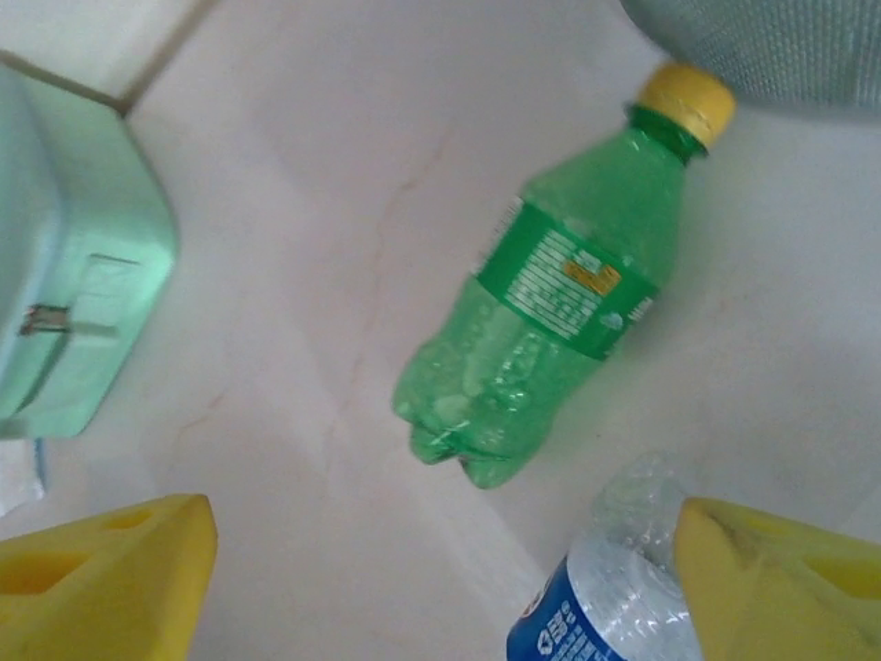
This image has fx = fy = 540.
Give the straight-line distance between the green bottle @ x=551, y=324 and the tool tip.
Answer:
Distance is 3.7 inches.
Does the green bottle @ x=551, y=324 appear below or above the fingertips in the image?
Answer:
In the image, the green bottle @ x=551, y=324 is above the fingertips.
